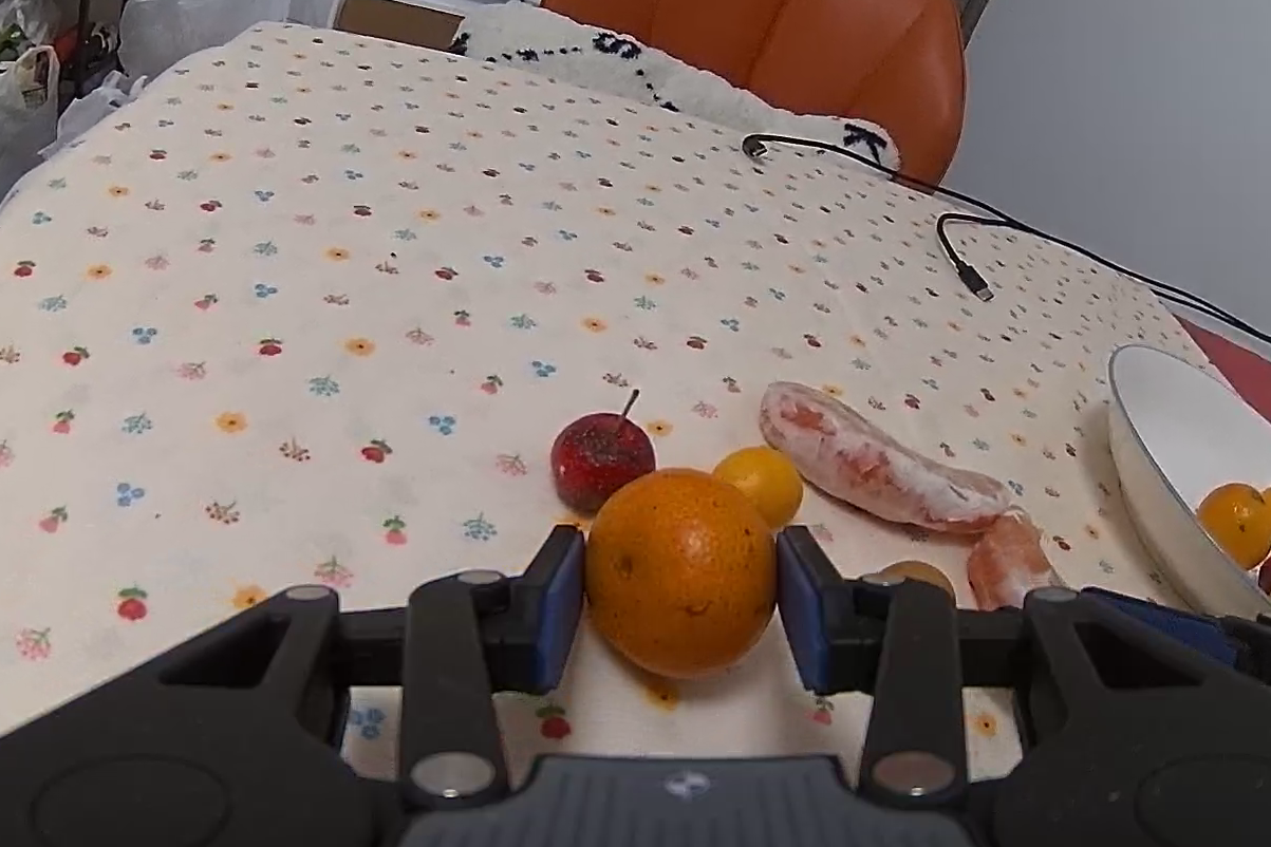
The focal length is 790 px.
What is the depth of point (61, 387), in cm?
15.0
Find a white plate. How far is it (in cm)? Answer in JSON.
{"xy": [1181, 436], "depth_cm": 34.4}
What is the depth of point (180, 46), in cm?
114.5
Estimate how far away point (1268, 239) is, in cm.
90.4
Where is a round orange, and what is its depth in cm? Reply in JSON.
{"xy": [677, 550], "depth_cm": 13.8}
